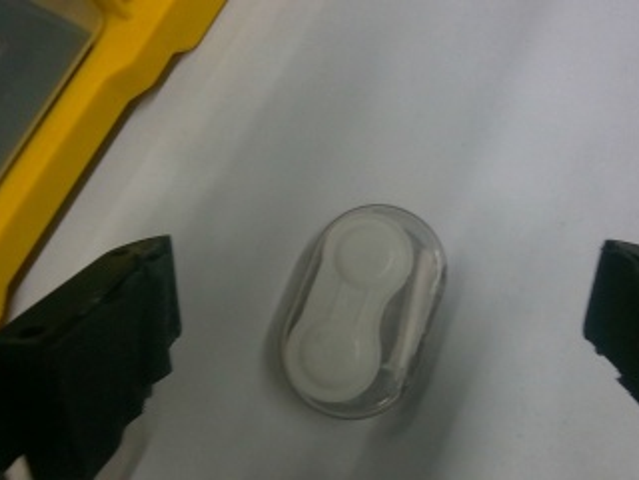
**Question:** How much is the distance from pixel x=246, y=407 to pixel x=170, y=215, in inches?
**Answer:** 2.8 inches

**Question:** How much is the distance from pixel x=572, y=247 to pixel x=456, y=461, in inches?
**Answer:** 3.1 inches

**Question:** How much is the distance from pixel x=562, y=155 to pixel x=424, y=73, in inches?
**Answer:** 2.3 inches

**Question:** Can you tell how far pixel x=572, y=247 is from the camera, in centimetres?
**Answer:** 13.9 centimetres

